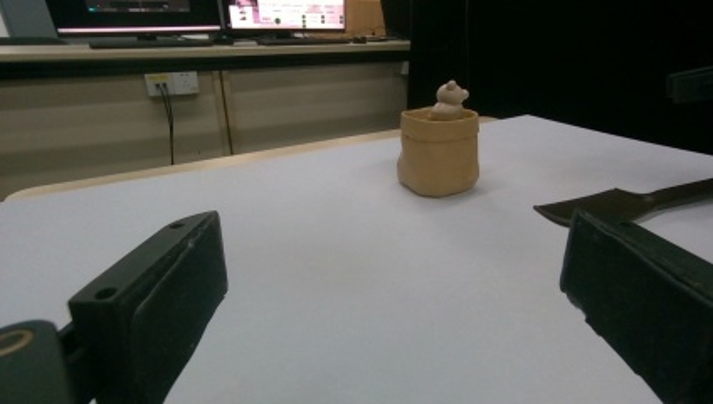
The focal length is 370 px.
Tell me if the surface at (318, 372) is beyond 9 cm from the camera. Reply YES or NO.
YES

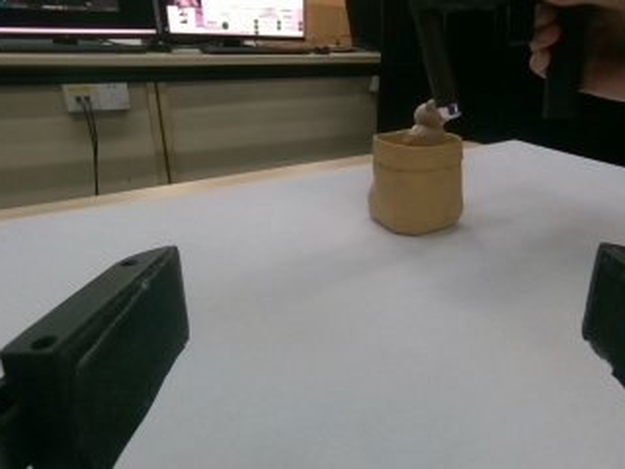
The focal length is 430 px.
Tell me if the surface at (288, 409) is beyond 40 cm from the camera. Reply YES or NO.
NO

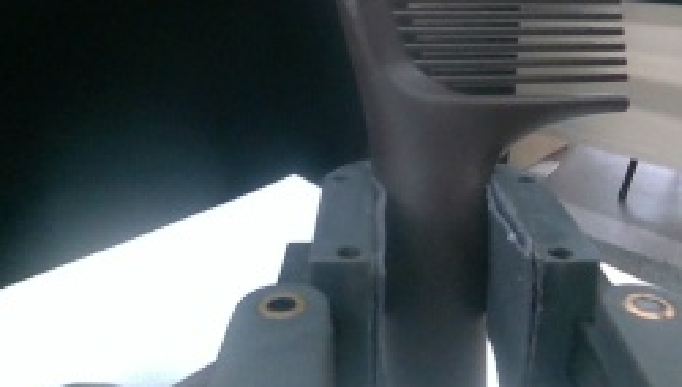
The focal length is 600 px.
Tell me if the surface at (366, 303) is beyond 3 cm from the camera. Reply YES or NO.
YES

